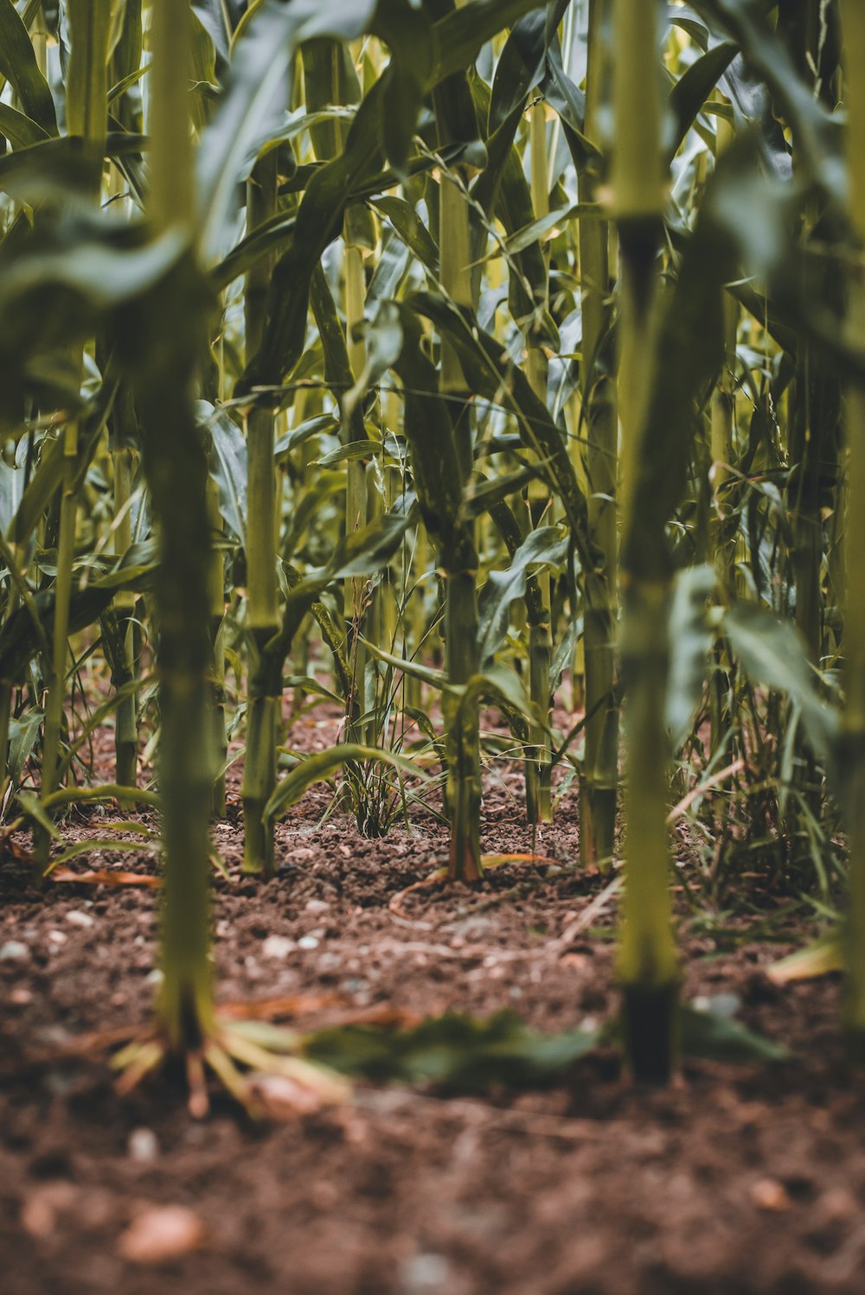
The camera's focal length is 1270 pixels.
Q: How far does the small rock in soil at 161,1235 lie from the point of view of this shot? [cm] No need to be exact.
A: 51
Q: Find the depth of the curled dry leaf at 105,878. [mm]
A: 918
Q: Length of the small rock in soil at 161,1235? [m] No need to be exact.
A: 0.04
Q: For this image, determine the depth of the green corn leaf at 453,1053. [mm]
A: 604
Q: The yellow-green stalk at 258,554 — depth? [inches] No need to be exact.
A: 34
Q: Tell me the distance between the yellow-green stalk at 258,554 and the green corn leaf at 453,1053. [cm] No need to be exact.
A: 39
